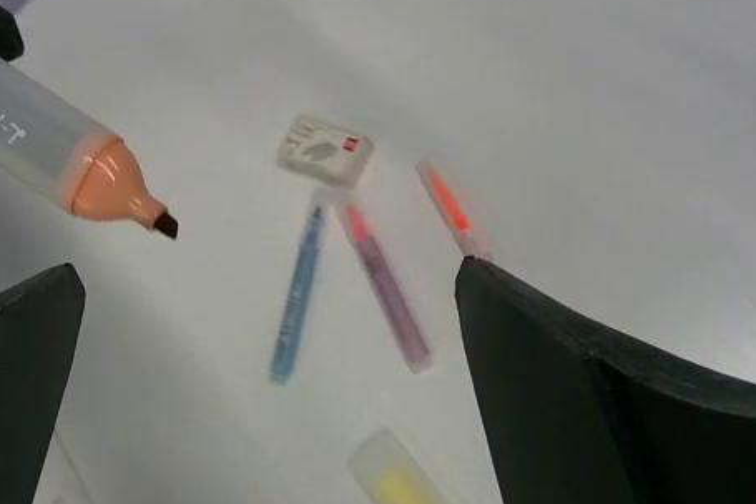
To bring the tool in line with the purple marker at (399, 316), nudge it right.
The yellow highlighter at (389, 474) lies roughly 22 centimeters from the fingertips.
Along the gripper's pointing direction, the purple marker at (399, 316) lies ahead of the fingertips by 9 centimeters.
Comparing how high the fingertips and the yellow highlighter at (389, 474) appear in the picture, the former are higher.
